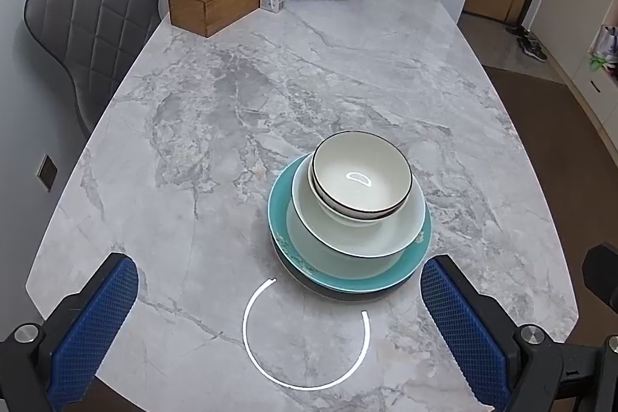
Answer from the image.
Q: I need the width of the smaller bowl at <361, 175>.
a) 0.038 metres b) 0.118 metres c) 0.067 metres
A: b
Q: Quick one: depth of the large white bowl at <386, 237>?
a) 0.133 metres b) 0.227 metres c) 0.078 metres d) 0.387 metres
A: d
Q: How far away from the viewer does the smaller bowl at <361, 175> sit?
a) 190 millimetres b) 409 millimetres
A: b
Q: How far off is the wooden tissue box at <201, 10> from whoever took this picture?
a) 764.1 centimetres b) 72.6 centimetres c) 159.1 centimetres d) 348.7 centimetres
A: b
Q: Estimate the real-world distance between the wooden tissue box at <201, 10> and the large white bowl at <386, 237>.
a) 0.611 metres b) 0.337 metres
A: a
